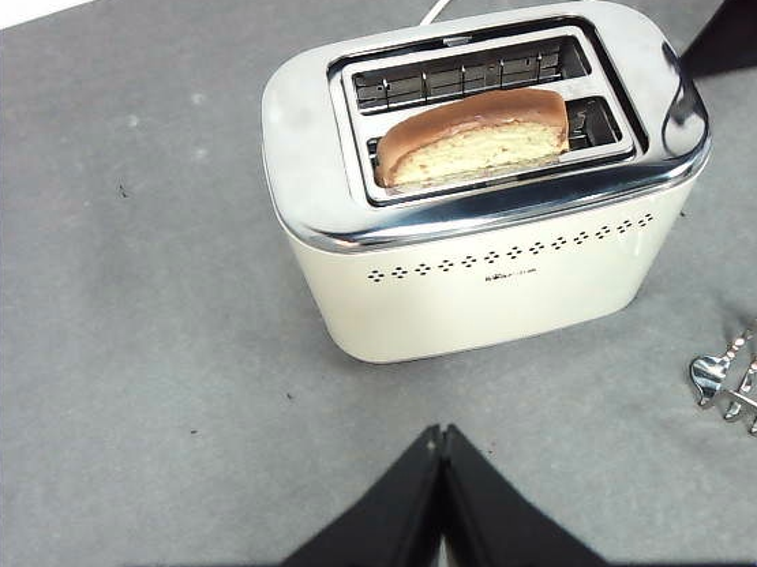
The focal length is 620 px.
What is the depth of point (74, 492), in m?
0.444
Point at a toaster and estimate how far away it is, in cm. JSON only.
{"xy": [450, 265], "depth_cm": 34.2}
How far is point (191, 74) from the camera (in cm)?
62.5
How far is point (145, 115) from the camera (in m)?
0.602
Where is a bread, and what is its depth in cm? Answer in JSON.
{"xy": [483, 134], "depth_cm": 31.7}
